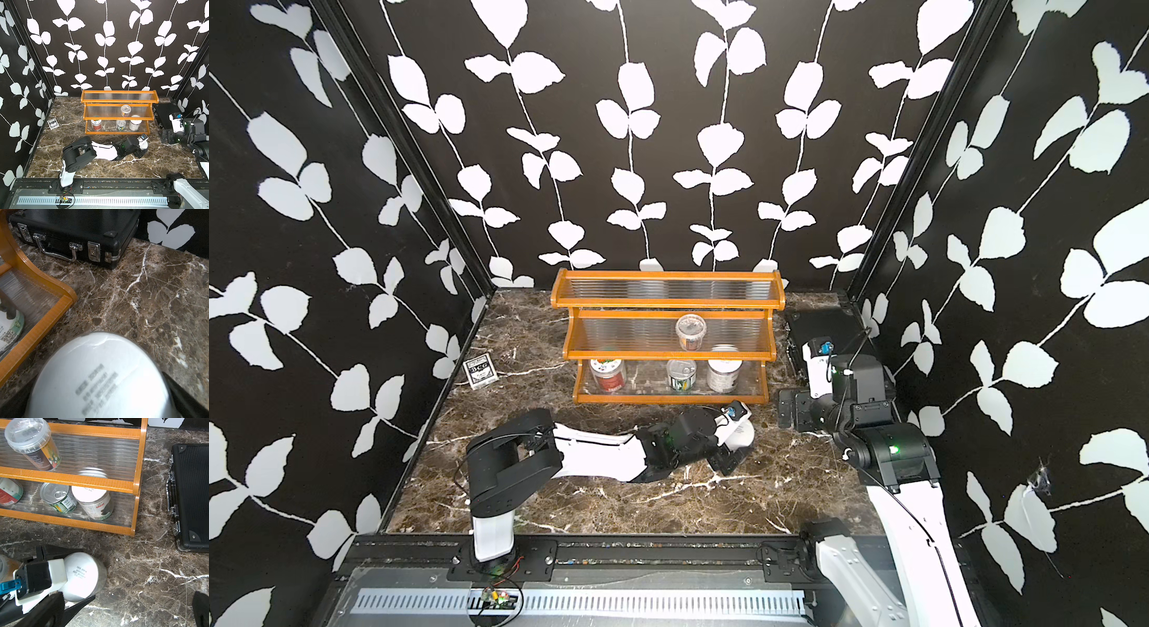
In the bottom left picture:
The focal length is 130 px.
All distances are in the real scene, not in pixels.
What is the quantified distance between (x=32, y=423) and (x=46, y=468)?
6.8 cm

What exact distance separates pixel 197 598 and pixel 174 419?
0.600 m

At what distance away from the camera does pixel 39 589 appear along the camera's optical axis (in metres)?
0.203

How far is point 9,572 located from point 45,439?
287mm

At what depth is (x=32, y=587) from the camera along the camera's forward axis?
197 millimetres

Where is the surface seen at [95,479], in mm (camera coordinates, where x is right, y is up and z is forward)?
(-16, 77, 262)

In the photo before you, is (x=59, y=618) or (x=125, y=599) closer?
(x=59, y=618)

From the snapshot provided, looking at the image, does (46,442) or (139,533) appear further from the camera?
(139,533)

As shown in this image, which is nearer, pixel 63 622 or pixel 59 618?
pixel 59 618

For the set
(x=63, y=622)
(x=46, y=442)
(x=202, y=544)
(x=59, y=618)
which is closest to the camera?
(x=59, y=618)

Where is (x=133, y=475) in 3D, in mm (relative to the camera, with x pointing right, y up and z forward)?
(59, 87, 260)

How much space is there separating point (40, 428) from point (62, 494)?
146 millimetres

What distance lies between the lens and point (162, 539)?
35.0 centimetres

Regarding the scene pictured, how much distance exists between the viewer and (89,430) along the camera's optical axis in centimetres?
30.5

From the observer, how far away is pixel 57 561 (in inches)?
9.30

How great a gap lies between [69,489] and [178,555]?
0.331 m

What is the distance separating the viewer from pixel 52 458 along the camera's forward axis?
274 millimetres

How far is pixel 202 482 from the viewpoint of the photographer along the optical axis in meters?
0.315

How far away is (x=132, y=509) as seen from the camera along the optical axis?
0.395 meters

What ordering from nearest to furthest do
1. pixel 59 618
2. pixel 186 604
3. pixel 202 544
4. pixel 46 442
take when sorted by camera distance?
pixel 59 618 → pixel 46 442 → pixel 202 544 → pixel 186 604

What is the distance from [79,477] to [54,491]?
133 millimetres

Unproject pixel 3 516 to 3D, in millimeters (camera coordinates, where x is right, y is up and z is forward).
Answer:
(-309, 18, 476)

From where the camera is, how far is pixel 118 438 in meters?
0.290
